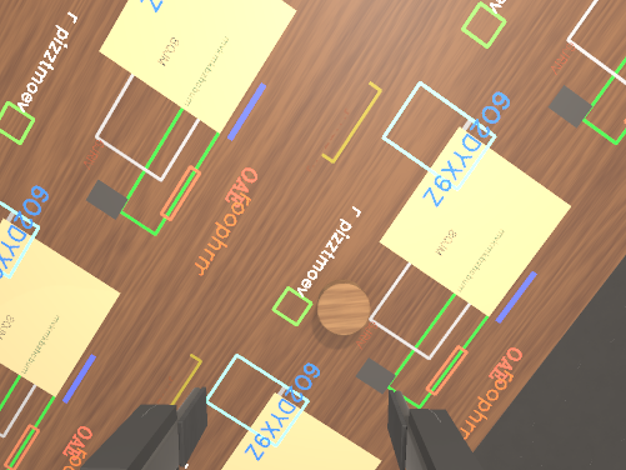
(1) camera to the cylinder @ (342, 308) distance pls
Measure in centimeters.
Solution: That's 36.6 cm.
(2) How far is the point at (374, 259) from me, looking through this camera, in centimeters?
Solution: I'd say 39.0 cm.
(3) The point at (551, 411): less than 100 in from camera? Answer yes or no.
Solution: yes
